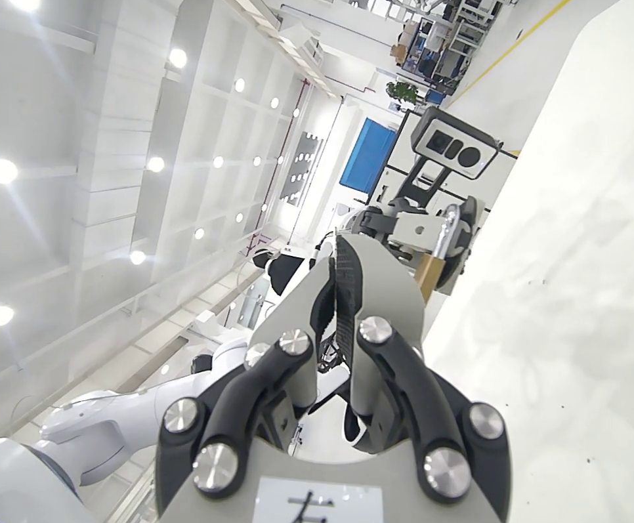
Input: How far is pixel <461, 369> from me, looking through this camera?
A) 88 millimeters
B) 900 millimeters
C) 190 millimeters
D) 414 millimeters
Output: D
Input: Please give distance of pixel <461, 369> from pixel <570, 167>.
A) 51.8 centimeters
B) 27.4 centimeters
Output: B
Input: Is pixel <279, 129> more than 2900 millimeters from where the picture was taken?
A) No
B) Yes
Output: B
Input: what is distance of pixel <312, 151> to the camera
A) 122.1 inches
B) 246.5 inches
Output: B
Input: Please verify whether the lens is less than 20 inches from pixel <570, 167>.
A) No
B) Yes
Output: B
